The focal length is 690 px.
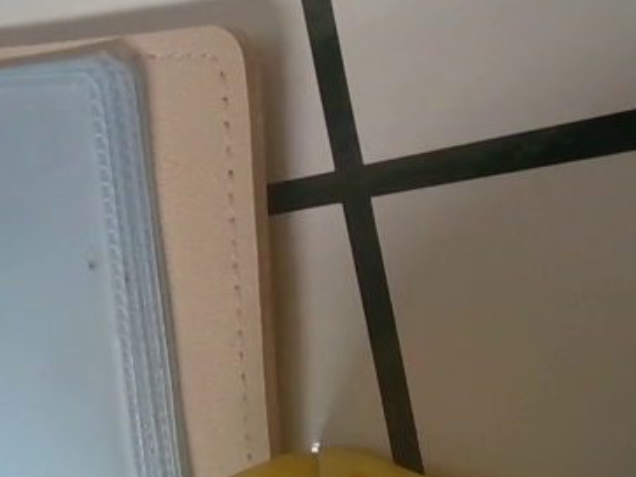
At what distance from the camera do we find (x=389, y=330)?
0.08 m

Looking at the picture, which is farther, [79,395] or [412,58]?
[79,395]

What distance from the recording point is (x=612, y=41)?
2.61 inches

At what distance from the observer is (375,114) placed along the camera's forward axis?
0.261ft

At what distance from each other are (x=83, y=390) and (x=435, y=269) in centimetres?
5.7

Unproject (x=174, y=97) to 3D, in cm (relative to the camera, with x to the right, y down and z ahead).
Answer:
(-1.8, -1.8, 8.7)

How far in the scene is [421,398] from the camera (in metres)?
0.08

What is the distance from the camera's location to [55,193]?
9.7 cm

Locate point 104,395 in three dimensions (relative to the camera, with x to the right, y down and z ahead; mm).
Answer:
(-31, 23, 101)

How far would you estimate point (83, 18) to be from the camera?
99 millimetres

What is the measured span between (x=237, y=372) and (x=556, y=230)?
0.145 ft

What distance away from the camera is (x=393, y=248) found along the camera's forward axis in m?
0.08

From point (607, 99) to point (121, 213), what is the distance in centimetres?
6.1

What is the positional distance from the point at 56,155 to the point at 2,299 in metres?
0.03

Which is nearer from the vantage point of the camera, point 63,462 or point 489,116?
point 489,116

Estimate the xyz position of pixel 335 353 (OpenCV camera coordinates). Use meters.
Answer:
(0.002, 0.014, 0.087)

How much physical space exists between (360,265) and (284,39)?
0.03 meters

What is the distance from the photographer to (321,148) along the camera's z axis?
0.274 feet

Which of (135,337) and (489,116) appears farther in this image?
(135,337)

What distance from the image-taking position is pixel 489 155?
0.07 meters

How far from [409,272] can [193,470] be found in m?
0.04
